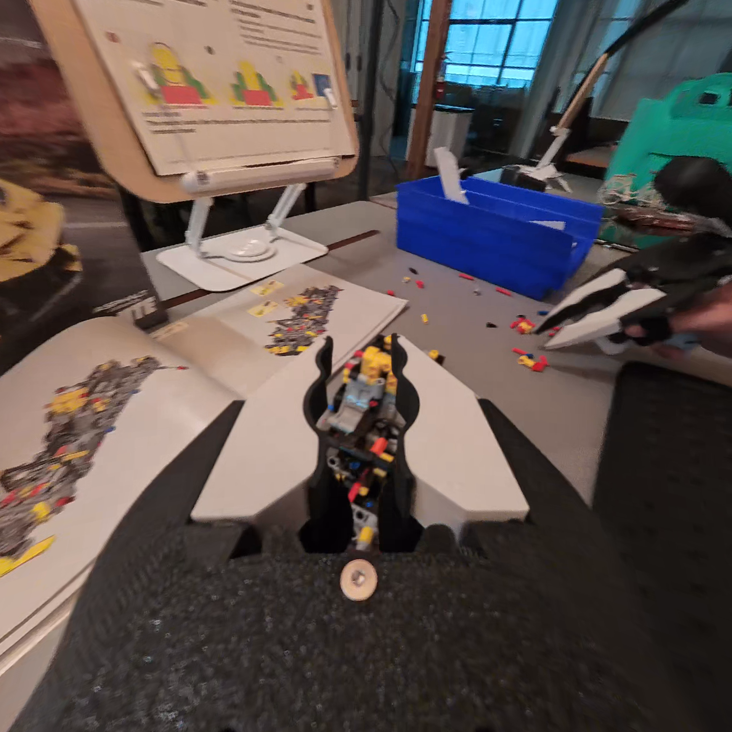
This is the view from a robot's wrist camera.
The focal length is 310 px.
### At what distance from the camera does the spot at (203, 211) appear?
38.4 cm

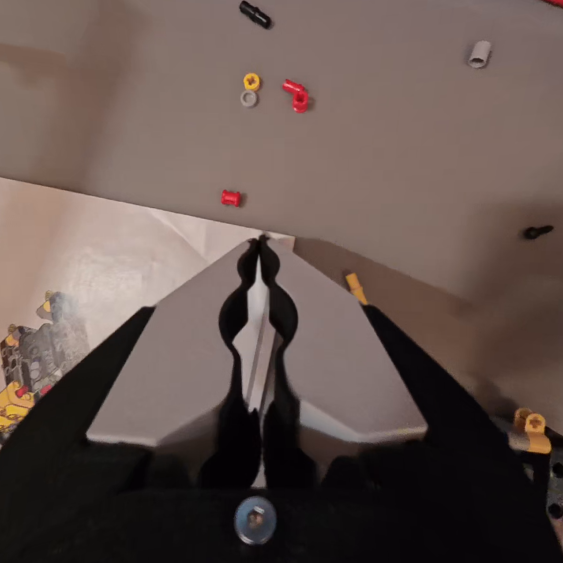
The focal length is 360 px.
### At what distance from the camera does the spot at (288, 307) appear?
10.0 cm

